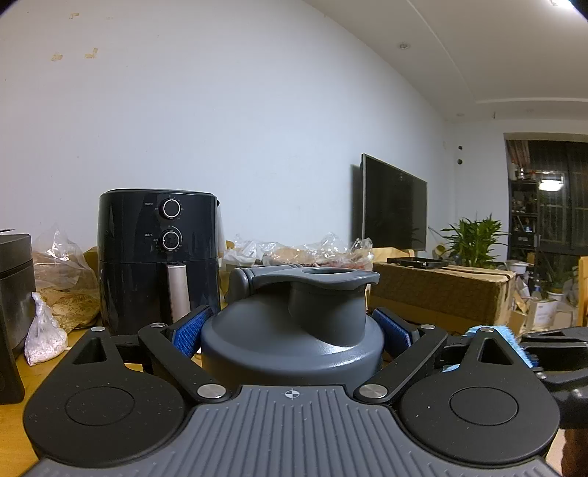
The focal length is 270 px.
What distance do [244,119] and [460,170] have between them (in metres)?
2.86

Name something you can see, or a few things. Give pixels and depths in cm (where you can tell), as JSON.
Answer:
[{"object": "black air fryer", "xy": [158, 257], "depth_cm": 44.6}, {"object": "wooden table", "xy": [35, 379]}, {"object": "grey plastic lidded container", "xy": [292, 341], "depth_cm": 9.5}, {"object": "white wall", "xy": [239, 110], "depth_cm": 102.3}]

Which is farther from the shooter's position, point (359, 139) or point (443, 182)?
point (443, 182)

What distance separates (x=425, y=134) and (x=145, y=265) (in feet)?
8.77

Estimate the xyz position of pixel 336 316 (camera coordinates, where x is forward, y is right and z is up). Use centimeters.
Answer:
(9.6, 1.6, -2.5)

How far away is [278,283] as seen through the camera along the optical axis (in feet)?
0.38

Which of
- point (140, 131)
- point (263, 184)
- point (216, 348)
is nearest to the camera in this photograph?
point (216, 348)

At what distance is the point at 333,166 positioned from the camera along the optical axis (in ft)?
4.68

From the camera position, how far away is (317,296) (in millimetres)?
98

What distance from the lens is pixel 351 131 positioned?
4.944 ft

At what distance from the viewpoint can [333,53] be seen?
4.505ft

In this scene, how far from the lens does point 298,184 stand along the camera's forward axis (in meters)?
1.27

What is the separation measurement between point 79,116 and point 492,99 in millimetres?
3360

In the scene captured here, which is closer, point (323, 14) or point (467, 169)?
point (323, 14)

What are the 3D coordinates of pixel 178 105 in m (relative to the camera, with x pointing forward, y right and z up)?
(0.847, -0.419, 0.526)

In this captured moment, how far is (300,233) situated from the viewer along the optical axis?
1307mm

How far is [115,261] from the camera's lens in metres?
0.42

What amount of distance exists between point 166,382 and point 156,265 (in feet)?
1.43
